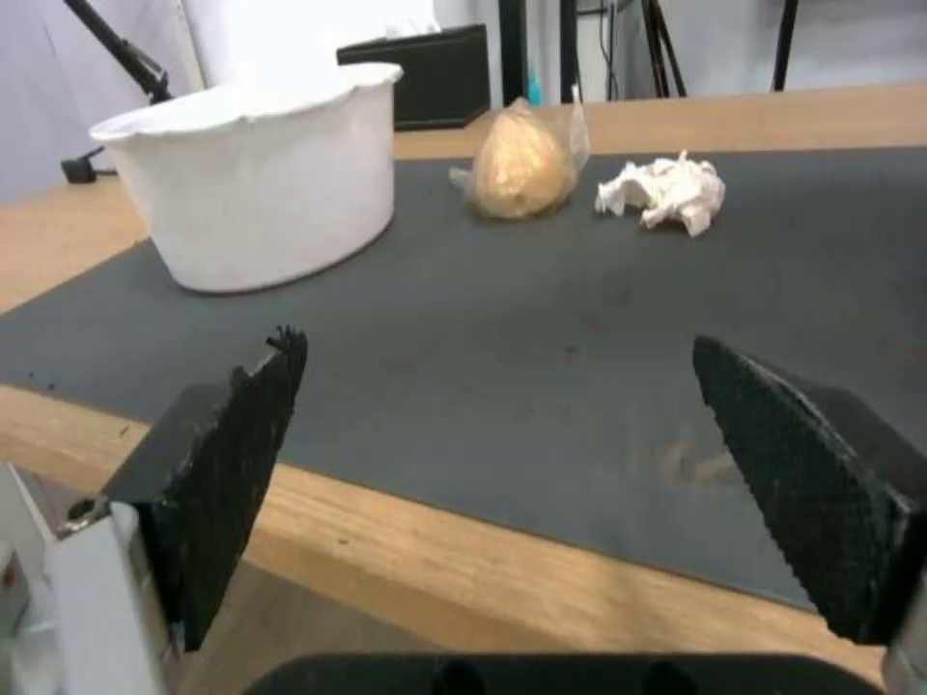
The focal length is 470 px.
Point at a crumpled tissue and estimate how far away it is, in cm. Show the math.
Position in the image: (667, 189)
Edge pixels: (611, 178), (724, 200)
Apparent span = sqrt((724 - 611)^2 + (200 - 178)^2) = 115 px
Real span: about 8.0 cm
Distance from the camera = focal length * real span / apparent span = 470 * 8.0 / 115 = 32.7 cm
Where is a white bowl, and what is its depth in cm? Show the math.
Position in the image: (261, 183)
Edge pixels: (138, 212), (392, 149)
Apparent span = sqrt((392 - 138)^2 + (212 - 149)^2) = 262 px
Real span: about 18.8 cm
Distance from the camera = focal length * real span / apparent span = 470 * 18.8 / 262 = 33.7 cm
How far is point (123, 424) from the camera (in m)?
0.265
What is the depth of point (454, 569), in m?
0.173
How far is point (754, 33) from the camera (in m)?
2.371
